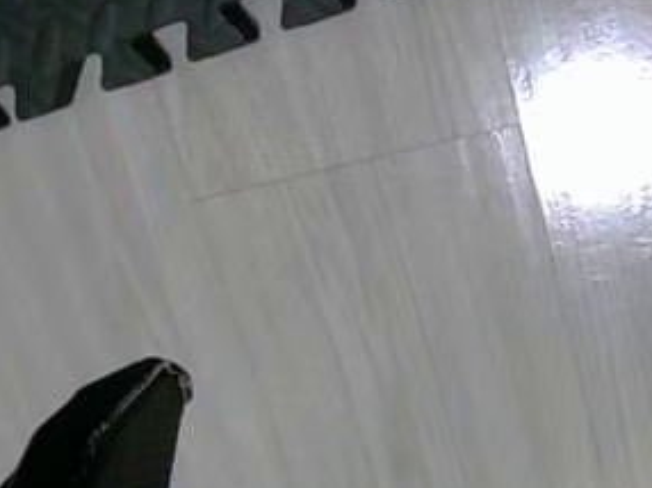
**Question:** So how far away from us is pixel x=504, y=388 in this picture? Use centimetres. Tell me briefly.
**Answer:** The distance between the lens and pixel x=504, y=388 is 56.3 centimetres.

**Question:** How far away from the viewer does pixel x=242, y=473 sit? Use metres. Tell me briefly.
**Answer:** Seen from the camera, pixel x=242, y=473 lies at a depth of 0.651 metres.

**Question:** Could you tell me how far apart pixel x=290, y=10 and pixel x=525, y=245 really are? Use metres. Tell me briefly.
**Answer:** The Euclidean distance from pixel x=290, y=10 to pixel x=525, y=245 measures 0.187 metres.

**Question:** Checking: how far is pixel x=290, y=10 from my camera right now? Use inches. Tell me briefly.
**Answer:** Pixel x=290, y=10 lies at roughly 20.7 inches from the camera.

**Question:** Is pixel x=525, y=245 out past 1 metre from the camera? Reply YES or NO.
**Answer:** NO

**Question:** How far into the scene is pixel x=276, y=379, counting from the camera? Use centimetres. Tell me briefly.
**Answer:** Relative to the camera, pixel x=276, y=379 sits at a depth of 62.5 centimetres.

